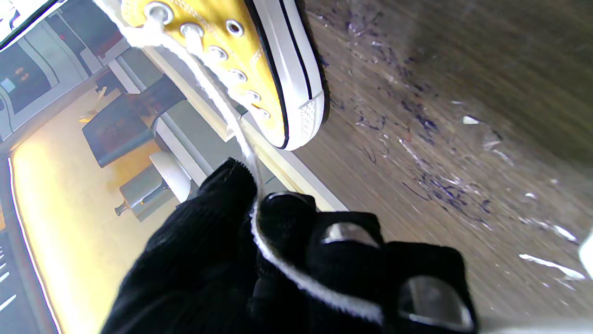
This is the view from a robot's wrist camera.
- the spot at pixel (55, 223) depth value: 19.9in
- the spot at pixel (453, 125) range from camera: 4.2in
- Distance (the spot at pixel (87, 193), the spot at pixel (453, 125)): 25.3in
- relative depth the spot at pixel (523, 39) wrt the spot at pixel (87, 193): -18.0in
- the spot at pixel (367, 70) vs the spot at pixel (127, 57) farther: the spot at pixel (127, 57)
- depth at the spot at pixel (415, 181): 6.6in
